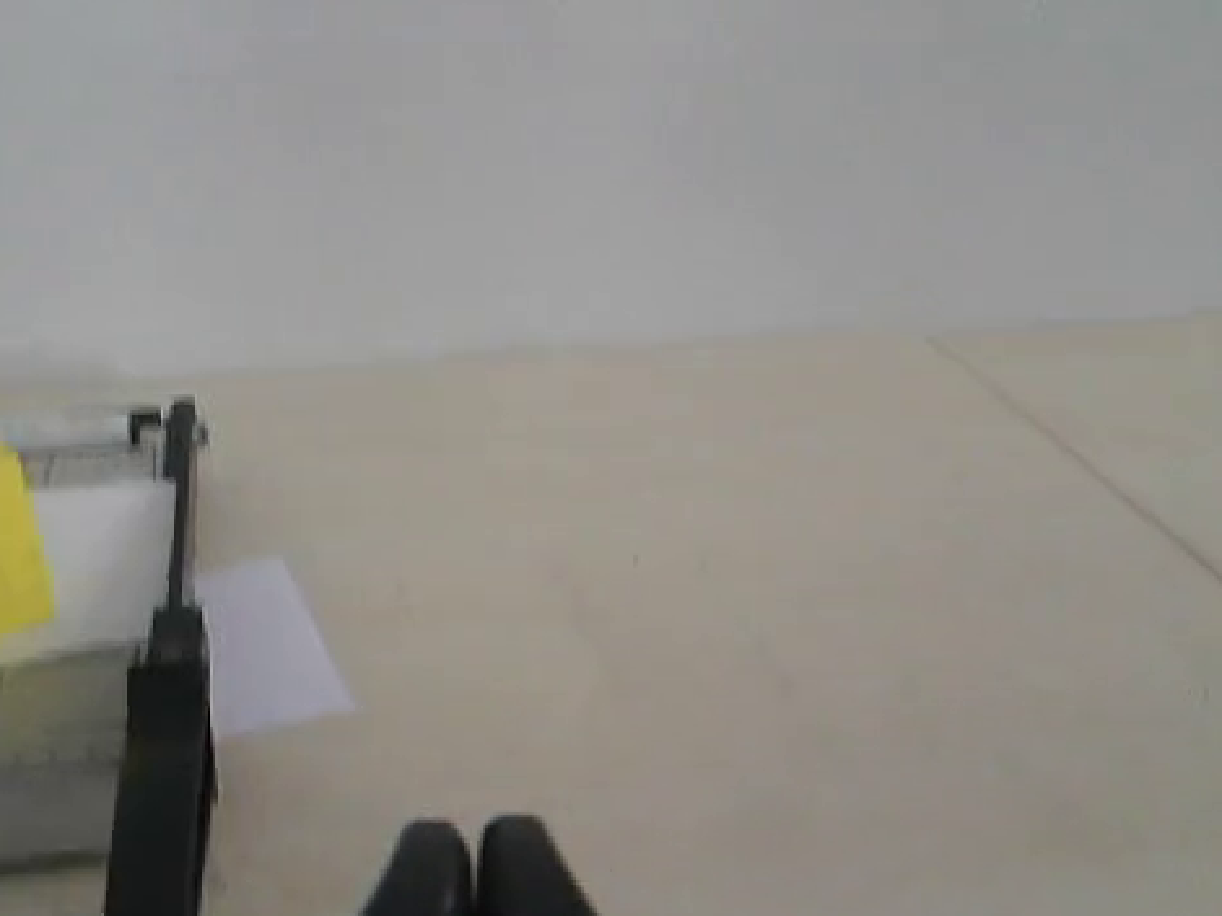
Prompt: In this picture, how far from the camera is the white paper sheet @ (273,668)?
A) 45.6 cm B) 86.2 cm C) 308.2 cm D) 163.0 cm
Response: A)

